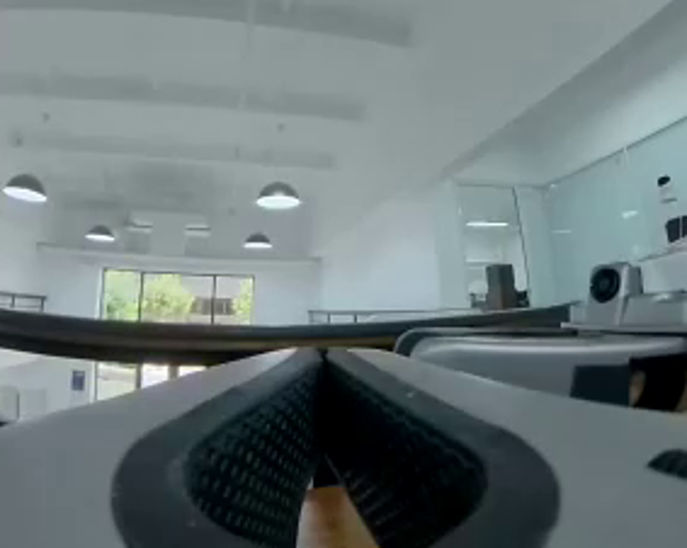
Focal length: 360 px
### Check whether the distance from the camera to the point at [35, 44] exceeds 1 m.
A. No
B. Yes
B

### the depth at the point at [47, 129]?
A. 4.05 m
B. 7.06 m
A

### I want to know how far the point at [430, 246] is from the camera.
A. 4.20 m
B. 6.64 m
A

### Can you tell how far the point at [472, 178] is from the camera?
A. 4.38 m
B. 2.38 m
A

### How far into the scene is the point at [639, 103], counting from the camera?
A. 12.29 m
B. 4.81 m
C. 7.69 m
D. 3.01 m
D

### What's the as-the-crow-flies distance from the point at [639, 103] to the point at [455, 93]?
A. 2.06 m
B. 15.21 m
C. 4.01 m
D. 7.81 m
A

### Tell me the distance from the viewpoint to the point at [455, 93].
A. 1.84 m
B. 1.06 m
C. 3.21 m
D. 0.61 m
C

